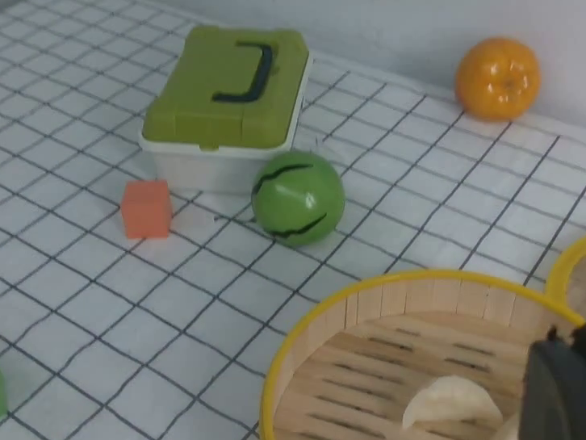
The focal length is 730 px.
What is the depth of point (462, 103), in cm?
68.9
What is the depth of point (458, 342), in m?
0.471
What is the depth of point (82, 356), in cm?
47.5
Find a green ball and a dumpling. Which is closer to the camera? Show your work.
Green ball: pixel (297, 188), depth ≈ 53.4 cm
Dumpling: pixel (451, 398), depth ≈ 43.3 cm
Comparison: 43.3 < 53.4
Answer: dumpling
